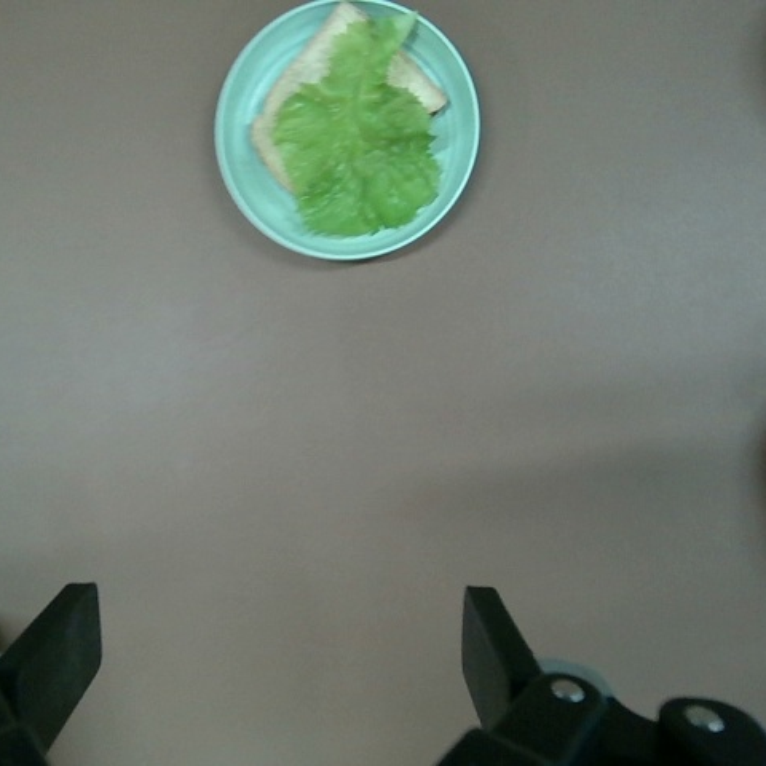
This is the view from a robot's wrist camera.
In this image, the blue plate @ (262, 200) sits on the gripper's left.
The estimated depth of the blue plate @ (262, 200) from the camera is 0.489 meters.
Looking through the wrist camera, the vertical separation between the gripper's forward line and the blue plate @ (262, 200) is 0.183 meters up.
